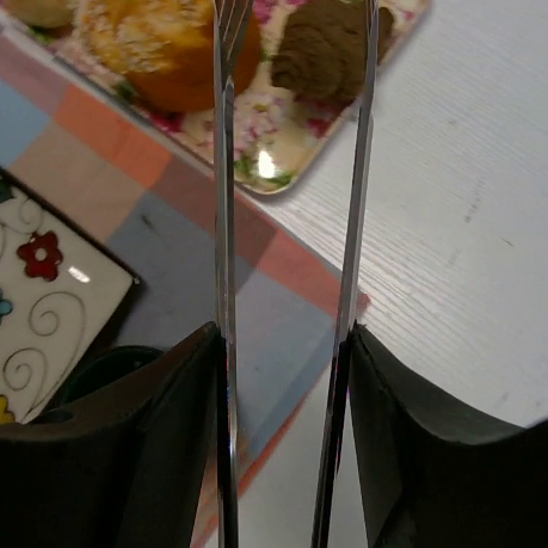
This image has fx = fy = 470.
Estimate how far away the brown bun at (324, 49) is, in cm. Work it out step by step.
True span ≈ 5.5 cm
Edge pixels: (280, 46), (364, 53)
Apparent span = √((364 − 280)² + (53 − 46)²) = 84 px
Depth = focal length × true span / apparent span = 470 × 5.5 / 84 = 30.8 cm
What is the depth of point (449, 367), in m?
0.325
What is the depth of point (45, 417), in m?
0.075
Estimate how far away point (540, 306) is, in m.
0.325
